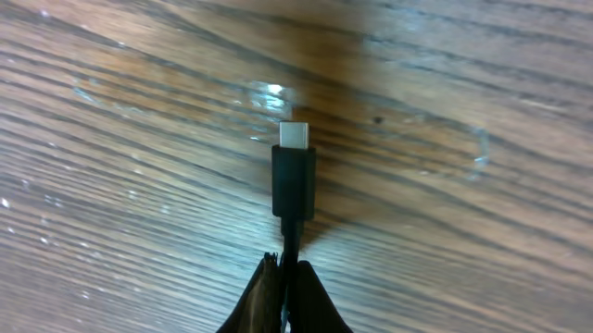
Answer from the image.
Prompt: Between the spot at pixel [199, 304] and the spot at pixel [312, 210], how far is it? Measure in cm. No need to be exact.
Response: Roughly 7 centimeters.

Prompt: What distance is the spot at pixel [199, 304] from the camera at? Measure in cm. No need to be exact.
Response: The camera is 12 centimeters from the spot at pixel [199, 304].

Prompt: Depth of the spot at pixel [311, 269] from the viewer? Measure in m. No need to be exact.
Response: The camera is 0.08 meters from the spot at pixel [311, 269].

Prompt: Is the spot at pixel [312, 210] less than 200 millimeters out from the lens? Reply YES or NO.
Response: YES.

